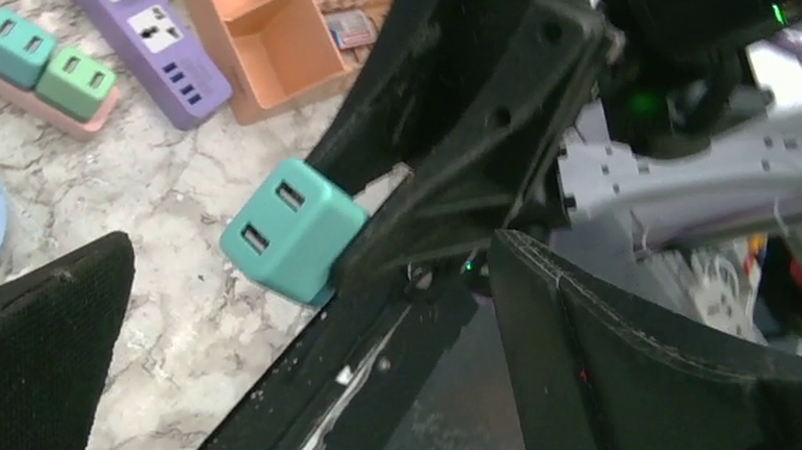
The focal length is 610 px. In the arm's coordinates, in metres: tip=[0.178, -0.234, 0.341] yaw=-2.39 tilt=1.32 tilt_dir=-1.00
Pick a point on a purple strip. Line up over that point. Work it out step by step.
Purple strip: pixel (151, 34)
Spot straight below the gripper: (41, 352)
Offset right in the image ≈ 0.036 m
Offset up in the image ≈ 0.240 m
Image right, in the arm's axes = (cos(yaw), sin(yaw)) = (cos(-2.39), sin(-2.39)) = (-0.731, -0.683)
Image up, in the arm's axes = (-sin(yaw), cos(yaw)) = (0.683, -0.731)
Move = offset right × image right + offset up × image up = 0.036 × (-0.731, -0.683) + 0.240 × (0.683, -0.731) = (0.138, -0.200) m
New position = tip + move = (0.178, -0.234) + (0.138, -0.200) = (0.316, -0.434) m
Distance to move = √(0.138² + (-0.200)²) = 0.243 m
Already lined up (within 0.02 m)? 0.243 ≥ 0.02, so no
